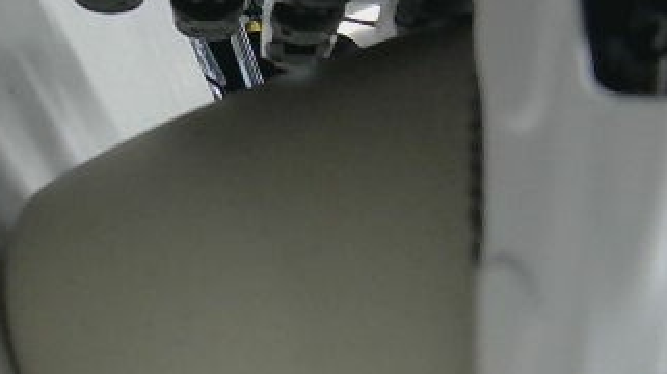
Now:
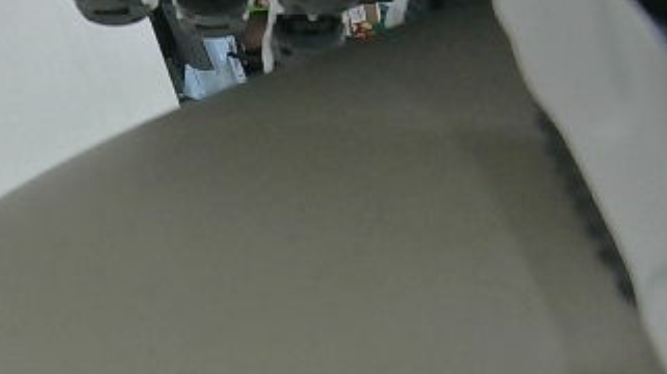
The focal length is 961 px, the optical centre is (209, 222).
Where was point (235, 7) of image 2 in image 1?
on the gripper
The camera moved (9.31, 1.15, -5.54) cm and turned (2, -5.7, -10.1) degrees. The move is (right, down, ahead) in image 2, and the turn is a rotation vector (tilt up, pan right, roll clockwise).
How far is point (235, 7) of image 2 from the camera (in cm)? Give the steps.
In image 1: it moves with the camera, so can't triangulate
Depth ≈ 15.8 cm
